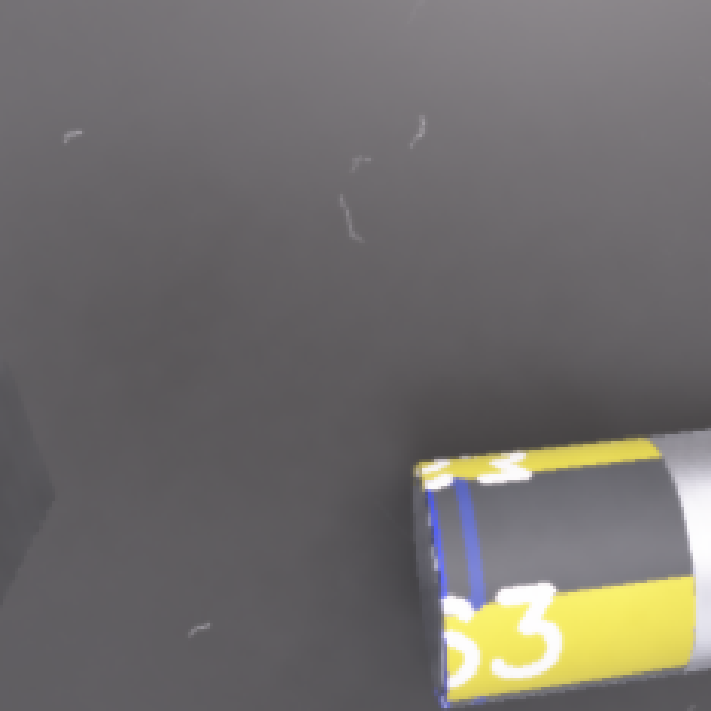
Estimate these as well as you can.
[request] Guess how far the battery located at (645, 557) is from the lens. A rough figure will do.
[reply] 0.15 meters
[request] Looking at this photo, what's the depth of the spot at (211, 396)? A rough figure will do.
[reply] 0.17 meters
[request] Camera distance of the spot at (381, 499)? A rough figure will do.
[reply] 0.18 meters
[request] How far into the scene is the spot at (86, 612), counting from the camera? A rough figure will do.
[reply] 0.18 meters
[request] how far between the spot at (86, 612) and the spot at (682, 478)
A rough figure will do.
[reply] 0.09 meters
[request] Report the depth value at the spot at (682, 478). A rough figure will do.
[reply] 0.15 meters
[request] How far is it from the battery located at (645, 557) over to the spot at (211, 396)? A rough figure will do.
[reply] 0.07 meters
